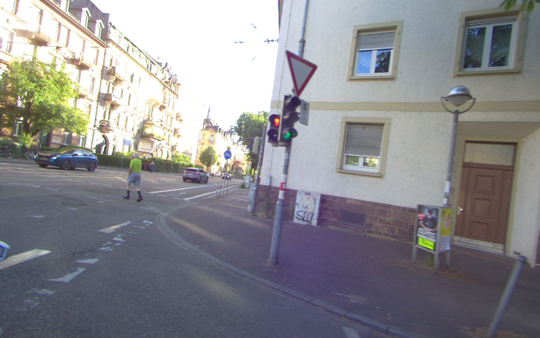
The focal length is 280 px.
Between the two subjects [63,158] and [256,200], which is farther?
[63,158]

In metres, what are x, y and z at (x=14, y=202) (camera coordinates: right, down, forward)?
(-6.57, 0.63, 7.11)

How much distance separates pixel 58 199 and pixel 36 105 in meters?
21.7

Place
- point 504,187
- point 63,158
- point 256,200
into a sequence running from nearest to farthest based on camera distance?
point 504,187
point 256,200
point 63,158

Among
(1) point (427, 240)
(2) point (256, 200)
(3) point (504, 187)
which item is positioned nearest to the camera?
(1) point (427, 240)

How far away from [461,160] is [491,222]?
186 cm

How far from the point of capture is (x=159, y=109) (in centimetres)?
5606

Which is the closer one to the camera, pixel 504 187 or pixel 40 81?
pixel 504 187

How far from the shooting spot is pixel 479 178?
8.11 meters

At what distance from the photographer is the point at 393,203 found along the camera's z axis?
8472 mm

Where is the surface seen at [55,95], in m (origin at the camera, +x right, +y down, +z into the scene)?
(-19.71, -7.08, 25.31)

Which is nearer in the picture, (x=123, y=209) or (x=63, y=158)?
(x=123, y=209)

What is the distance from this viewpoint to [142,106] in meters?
50.3

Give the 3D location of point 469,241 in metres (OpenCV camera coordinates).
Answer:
(5.80, 1.83, 8.12)

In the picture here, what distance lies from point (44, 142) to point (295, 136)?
121ft

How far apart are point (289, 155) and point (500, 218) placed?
21.1ft

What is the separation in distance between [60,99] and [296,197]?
88.8ft

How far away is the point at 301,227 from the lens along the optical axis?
29.0ft

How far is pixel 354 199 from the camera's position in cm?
902

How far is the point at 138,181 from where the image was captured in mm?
10672

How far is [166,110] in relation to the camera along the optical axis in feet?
195

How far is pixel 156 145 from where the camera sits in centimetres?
5268

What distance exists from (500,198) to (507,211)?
37 cm
